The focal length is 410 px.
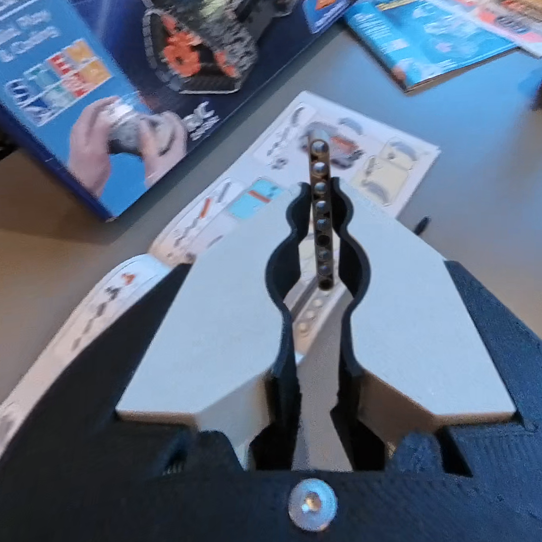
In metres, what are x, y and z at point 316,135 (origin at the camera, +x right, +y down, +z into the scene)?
(0.016, -0.047, 0.132)

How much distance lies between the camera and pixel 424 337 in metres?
0.08

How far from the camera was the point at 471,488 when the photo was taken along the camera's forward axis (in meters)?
0.05

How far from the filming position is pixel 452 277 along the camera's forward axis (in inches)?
3.43

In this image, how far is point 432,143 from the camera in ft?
0.95

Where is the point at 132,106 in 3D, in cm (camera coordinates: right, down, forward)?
(-8.2, -10.4, 25.0)

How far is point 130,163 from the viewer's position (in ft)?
0.86

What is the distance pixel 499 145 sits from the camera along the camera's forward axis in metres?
0.28

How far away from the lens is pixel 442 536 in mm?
49

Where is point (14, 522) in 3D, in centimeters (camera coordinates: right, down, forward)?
(-3.2, 3.1, 6.2)

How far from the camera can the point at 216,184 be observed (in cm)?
29.3

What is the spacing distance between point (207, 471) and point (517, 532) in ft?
0.13

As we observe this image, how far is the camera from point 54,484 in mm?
65
